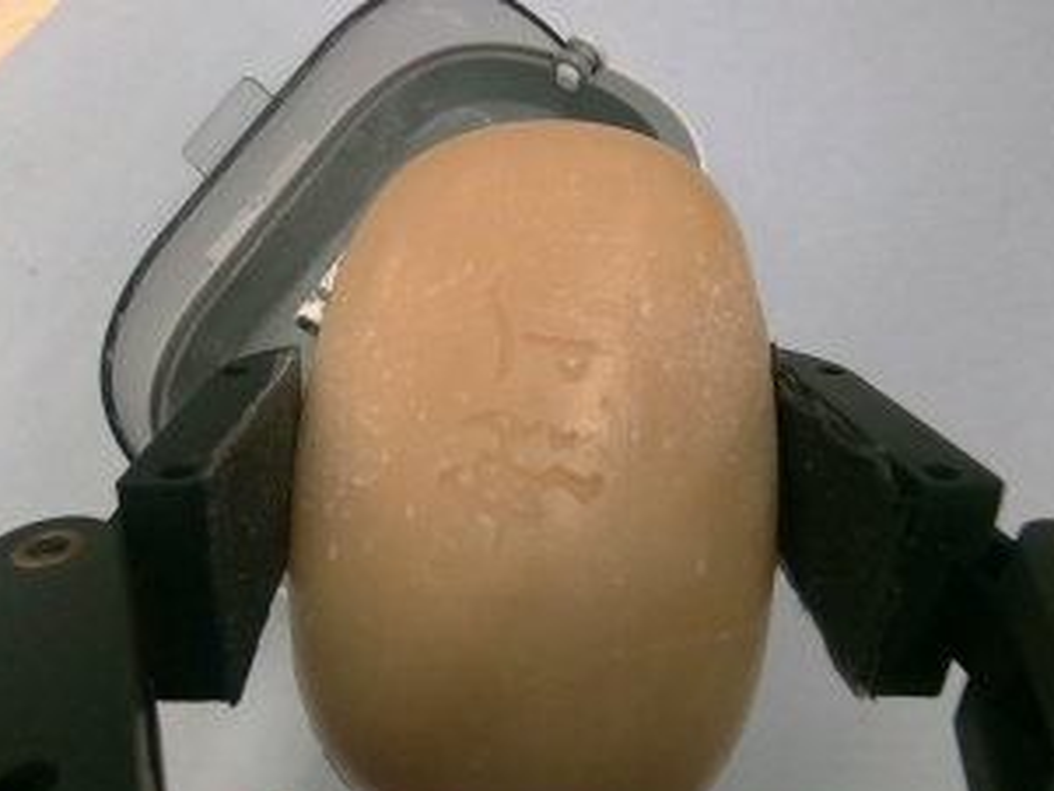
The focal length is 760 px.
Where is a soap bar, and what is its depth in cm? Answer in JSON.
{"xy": [534, 509], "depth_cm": 7.8}
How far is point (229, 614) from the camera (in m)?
0.077
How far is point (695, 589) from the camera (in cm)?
8.0
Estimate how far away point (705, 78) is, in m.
0.211
